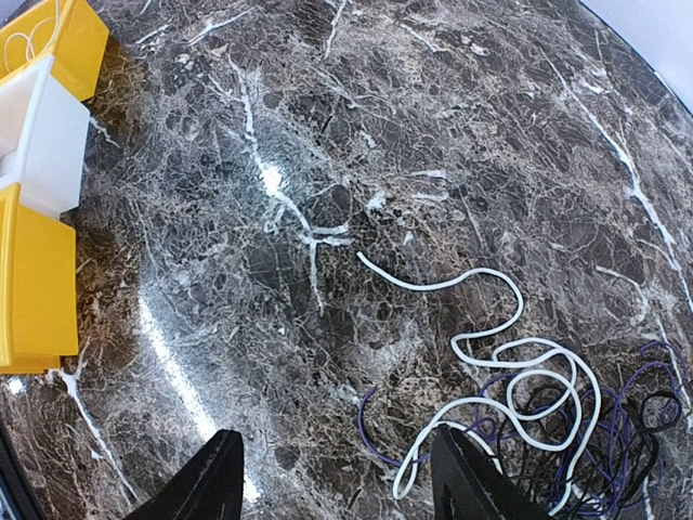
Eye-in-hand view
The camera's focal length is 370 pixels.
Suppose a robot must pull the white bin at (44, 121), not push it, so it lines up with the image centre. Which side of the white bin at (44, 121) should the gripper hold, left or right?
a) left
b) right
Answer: b
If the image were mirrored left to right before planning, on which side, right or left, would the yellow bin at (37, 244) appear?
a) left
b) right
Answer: b
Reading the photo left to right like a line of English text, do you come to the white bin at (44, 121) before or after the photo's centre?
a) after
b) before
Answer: b
